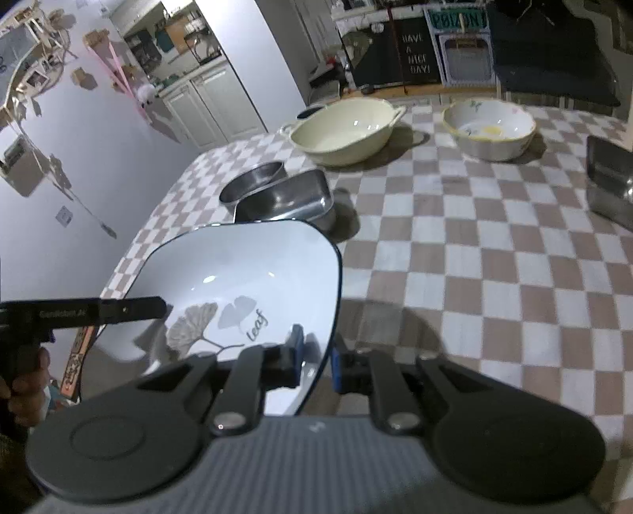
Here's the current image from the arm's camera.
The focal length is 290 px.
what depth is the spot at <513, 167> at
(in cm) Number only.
32.6
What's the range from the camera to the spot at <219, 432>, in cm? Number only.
5.2
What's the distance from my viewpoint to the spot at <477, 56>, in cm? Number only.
125.9
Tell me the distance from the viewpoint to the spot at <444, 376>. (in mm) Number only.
73
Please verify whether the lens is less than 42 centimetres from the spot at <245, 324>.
yes
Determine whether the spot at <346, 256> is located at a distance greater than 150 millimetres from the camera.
yes
